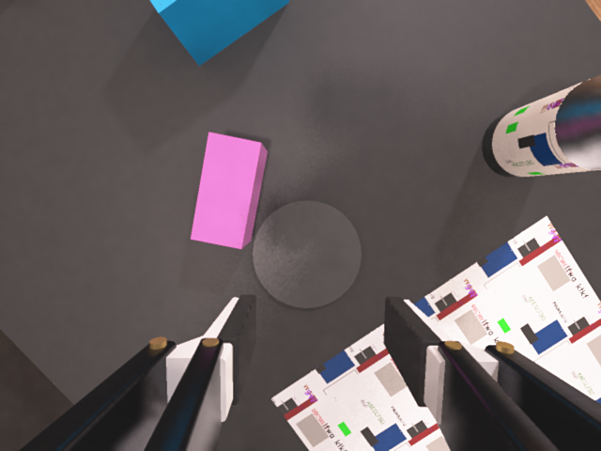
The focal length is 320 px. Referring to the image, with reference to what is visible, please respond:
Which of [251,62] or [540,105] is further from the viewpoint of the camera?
[251,62]

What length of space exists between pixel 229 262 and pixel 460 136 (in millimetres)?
229

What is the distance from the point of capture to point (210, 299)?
0.943 feet

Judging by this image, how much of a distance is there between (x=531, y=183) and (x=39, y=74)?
43.3cm

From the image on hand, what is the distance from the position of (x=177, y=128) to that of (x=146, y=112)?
0.096 ft

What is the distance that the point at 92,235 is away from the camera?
28.2cm

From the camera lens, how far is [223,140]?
23.1cm

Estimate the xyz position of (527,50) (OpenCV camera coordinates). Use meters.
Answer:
(0.191, -0.148, 0.269)

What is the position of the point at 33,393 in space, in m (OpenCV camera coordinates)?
(-0.437, 0.274, 0.521)

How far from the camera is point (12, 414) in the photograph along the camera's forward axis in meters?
0.478

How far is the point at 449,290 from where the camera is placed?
28.7 cm

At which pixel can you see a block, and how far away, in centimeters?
(228, 191), 23.4 centimeters

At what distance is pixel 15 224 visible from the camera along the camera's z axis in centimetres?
28.1

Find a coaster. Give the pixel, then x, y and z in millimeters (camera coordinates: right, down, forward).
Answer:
(307,254), at (6, 25, 280)

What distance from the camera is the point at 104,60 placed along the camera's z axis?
26.9 centimetres

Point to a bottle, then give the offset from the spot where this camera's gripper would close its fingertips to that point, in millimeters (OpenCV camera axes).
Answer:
(548, 134), offset (149, -99, 62)

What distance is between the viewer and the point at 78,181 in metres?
0.278

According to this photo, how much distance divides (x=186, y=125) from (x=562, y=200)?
334 millimetres

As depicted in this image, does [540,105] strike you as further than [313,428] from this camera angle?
No
